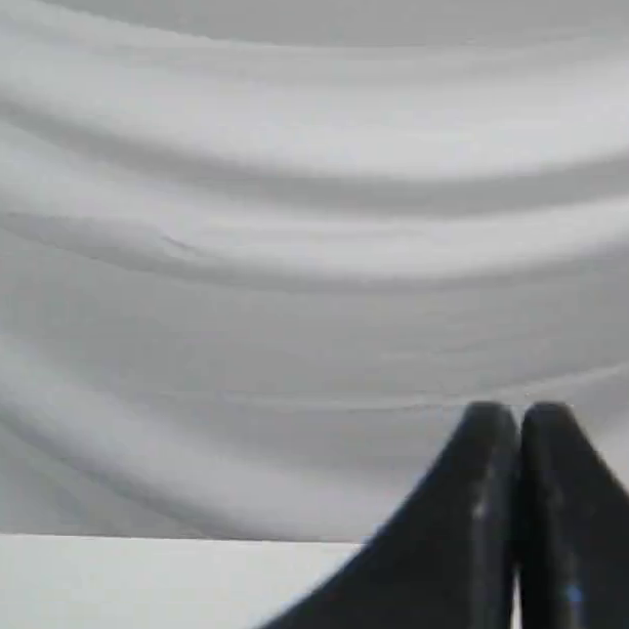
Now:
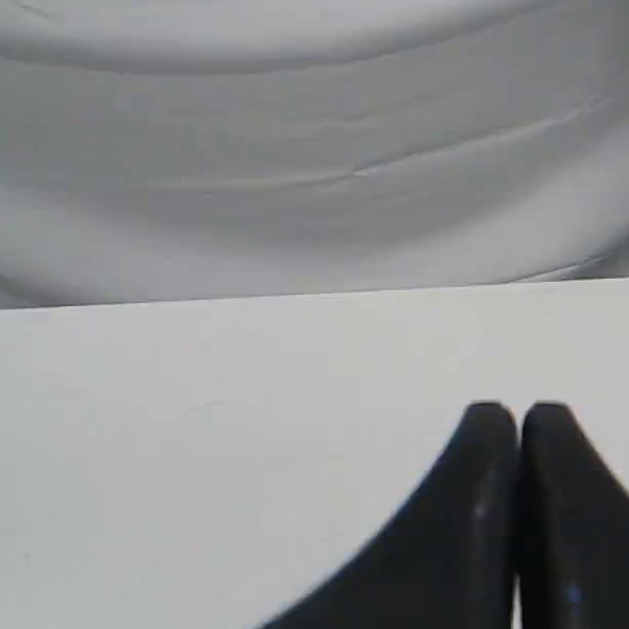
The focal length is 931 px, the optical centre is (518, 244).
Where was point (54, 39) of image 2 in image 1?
[198, 263]
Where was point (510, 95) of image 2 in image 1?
[603, 338]
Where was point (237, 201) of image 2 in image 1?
[336, 418]
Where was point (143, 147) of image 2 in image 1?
[259, 362]
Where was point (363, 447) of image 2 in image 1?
out of view
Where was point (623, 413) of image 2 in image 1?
out of view
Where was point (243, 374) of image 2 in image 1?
out of view
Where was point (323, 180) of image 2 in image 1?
[418, 404]
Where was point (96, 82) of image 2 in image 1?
[228, 302]
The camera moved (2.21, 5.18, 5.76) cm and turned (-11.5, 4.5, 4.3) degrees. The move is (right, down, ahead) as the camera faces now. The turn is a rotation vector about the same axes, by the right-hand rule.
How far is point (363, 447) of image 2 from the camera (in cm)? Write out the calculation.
In image 1: out of view, so can't triangulate
Estimated depth ≈ 47.7 cm
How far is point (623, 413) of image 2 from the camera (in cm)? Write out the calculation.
In image 1: out of view, so can't triangulate
Estimated depth ≈ 49.6 cm
